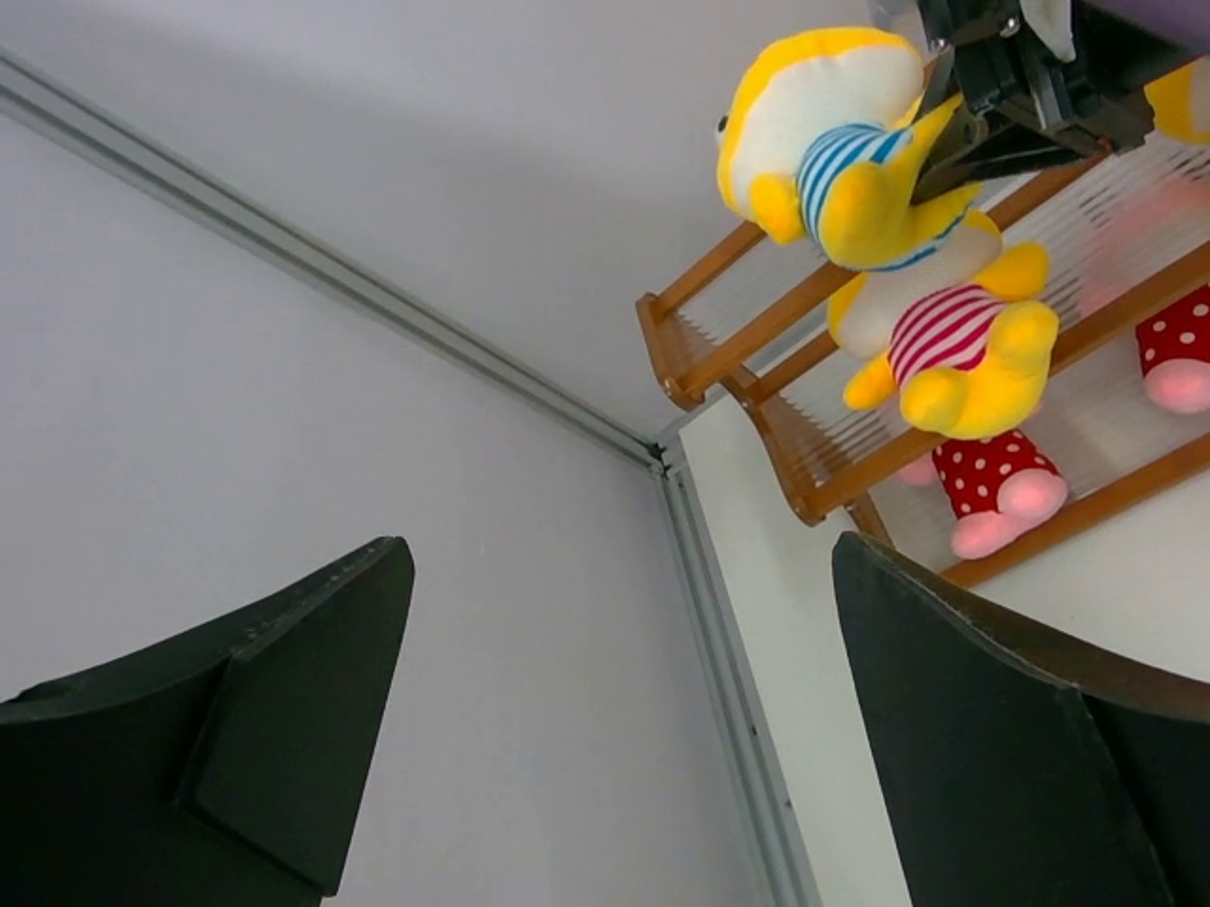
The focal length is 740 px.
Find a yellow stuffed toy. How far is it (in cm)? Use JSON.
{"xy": [821, 142], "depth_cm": 36.6}
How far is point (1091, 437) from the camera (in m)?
0.569
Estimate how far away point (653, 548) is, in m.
0.853
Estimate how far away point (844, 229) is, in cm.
34.5
